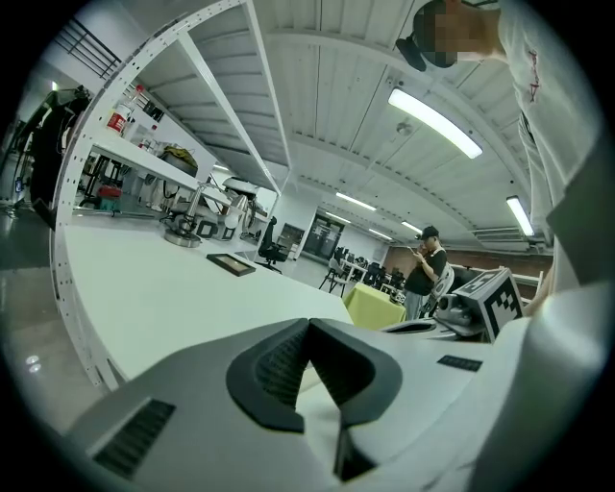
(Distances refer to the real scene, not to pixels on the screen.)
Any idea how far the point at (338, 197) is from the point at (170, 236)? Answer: About 4.335 metres apart.
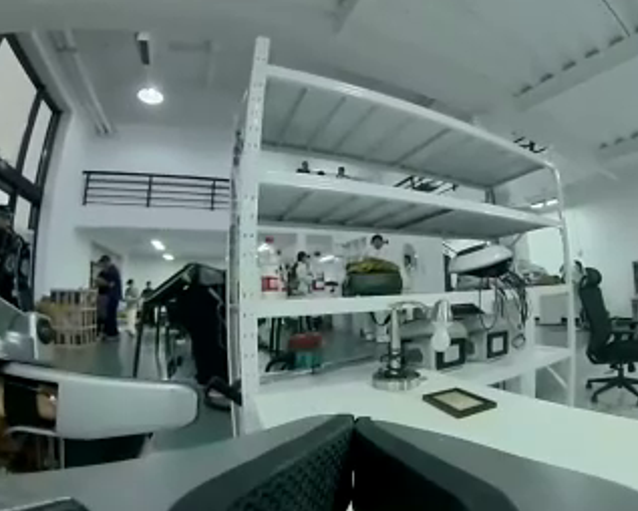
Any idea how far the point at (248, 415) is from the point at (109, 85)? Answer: About 6.775 metres apart.
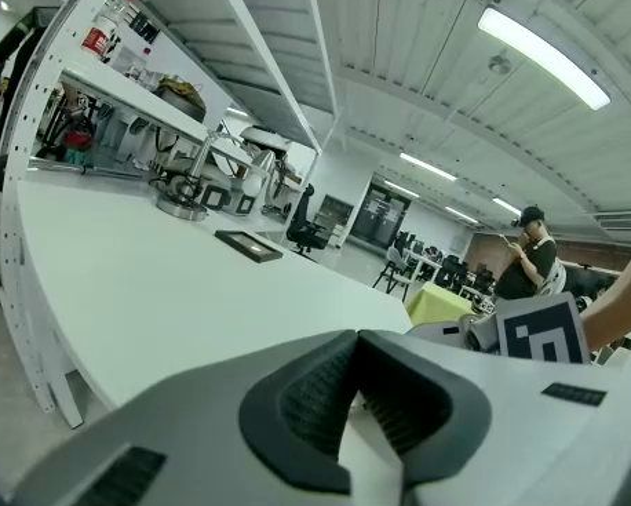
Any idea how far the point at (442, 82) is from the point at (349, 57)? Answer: About 1.262 metres apart.
